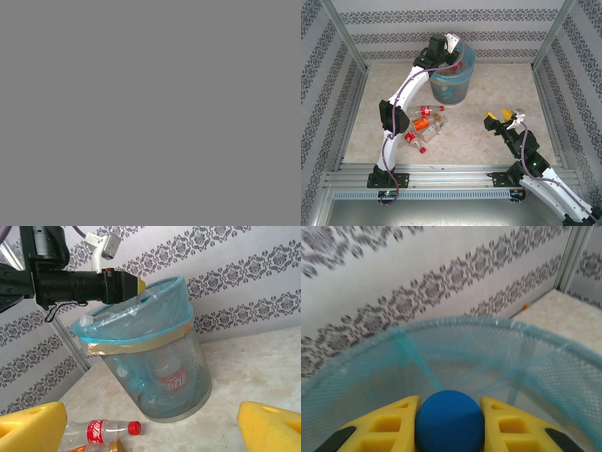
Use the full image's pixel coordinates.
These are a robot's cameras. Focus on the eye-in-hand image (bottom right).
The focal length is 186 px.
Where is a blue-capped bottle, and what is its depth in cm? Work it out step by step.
Position in the image: (449, 428)
Opposite edges: (415, 421), (483, 421)
Apparent size = 483 - 415 = 68 px
Actual size ≈ 2.7 cm
Distance = focal length · actual size / apparent size = 186 · 2.7 / 68 = 7.4 cm
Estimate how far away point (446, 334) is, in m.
0.177
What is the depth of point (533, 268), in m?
0.497
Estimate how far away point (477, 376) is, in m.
0.214
